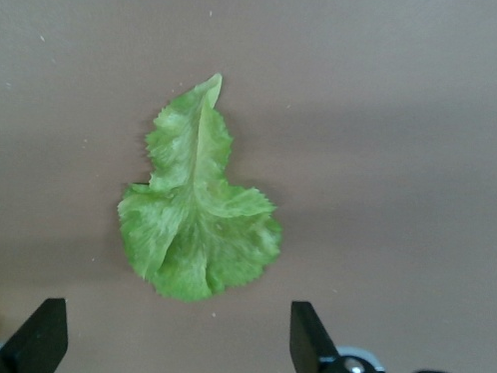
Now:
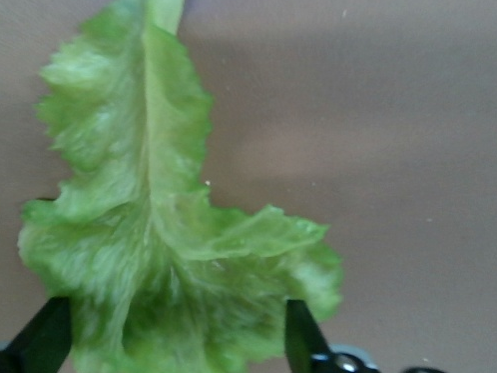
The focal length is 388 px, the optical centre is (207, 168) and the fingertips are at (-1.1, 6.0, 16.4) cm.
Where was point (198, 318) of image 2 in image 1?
[205, 252]
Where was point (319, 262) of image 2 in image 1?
[270, 229]
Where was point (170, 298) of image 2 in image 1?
[193, 239]
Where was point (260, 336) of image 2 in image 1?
[236, 268]
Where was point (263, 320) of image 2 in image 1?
[239, 257]
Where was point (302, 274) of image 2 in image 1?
[262, 234]
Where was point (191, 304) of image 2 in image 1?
[203, 244]
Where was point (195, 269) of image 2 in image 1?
[207, 225]
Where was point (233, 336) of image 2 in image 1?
[221, 267]
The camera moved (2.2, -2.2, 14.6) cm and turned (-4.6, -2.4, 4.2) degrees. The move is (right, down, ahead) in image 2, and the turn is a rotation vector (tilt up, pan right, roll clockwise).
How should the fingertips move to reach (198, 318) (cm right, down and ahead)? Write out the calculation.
Same point in image 1: (205, 252)
Lens distortion: small
Corrected for the turn = (205, 252) rotated by (4.6, 2.4, -4.2) degrees = (226, 219)
Shift in y = 219 − 318 = -99 px
Pixels from centre = 219 − 168 = 51 px
Depth = (focal length × move down − pixels from centre × move ahead) / shift = (388 × (-2.2) − 51 × 14.6) / (-99) = (-853.6 − 744.6) / (-99) = -1598.2 / (-99) = 16.1 cm
Right of the camera = (x − centre x) × depth / focal length = (198 − 207) × 16.1 / 388 = -0.4 cm
Down from the camera = (y − centre y) × depth / focal length = (318 − 168) × 16.1 / 388 = 6.2 cm
From the fingertips = (right, down, depth) − fingertips = (-0.4, 6.2, 16.1) − (-1.1, 6.0, 16.4) = (0.7, 0.2, -0.3) cm
Is that point where the fingertips would close? yes
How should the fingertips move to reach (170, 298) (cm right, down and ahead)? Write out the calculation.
Same point in image 1: (193, 239)
Lens distortion: small
Corrected for the turn = (193, 239) rotated by (4.6, 2.4, -4.2) degrees = (213, 207)
Shift in y = 207 − 298 = -91 px
Pixels from centre = 207 − 168 = 39 px
Depth = (focal length × move down − pixels from centre × move ahead) / shift = (388 × (-2.2) − 39 × 14.6) / (-91) = (-853.6 − 569.4) / (-91) = -1423 / (-91) = 15.6 cm
Right of the camera = (x − centre x) × depth / focal length = (170 − 207) × 15.6 / 388 = -1.5 cm
Down from the camera = (y − centre y) × depth / focal length = (298 − 168) × 15.6 / 388 = 5.2 cm
From the fingertips = (right, down, depth) − fingertips = (-1.5, 5.2, 15.6) − (-1.1, 6.0, 16.4) = (-0.4, -0.8, -0.8) cm
Is that point where the fingertips would close? yes
